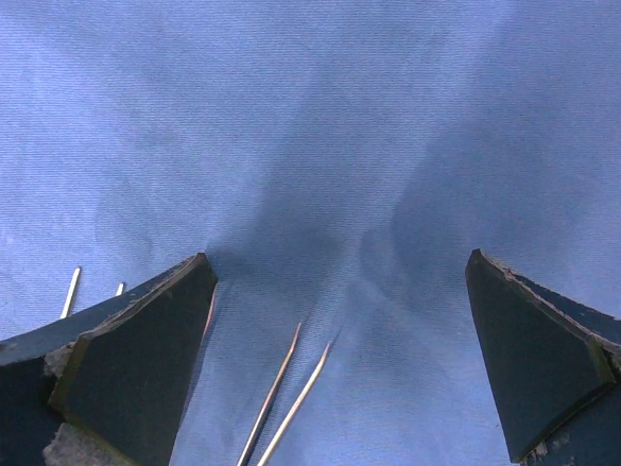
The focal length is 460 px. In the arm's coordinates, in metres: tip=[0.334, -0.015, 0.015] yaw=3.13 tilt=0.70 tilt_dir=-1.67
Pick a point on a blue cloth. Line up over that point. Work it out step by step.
Blue cloth: at (333, 120)
Where the gripper would land: (337, 261)
Error right in the image ~ -0.001 m
Error up in the image ~ 0.046 m
Image right, in the arm's axes = (cos(yaw), sin(yaw)) = (cos(3.13), sin(3.13)) = (-1.000, 0.012)
Image up, in the arm's axes = (-sin(yaw), cos(yaw)) = (-0.012, -1.000)
Move = error right * image right + error up * image up = -0.001 * (-1.000, 0.012) + 0.046 * (-0.012, -1.000) = (0.000, -0.046) m
Target = tip + move = (0.334, -0.015) + (0.000, -0.046) = (0.334, -0.061) m
Distance to move = sqrt(0.000**2 + (-0.046)**2) = 0.046 m
Lined up to begin with (within 0.02 m)? 0.046 >= 0.02, so no
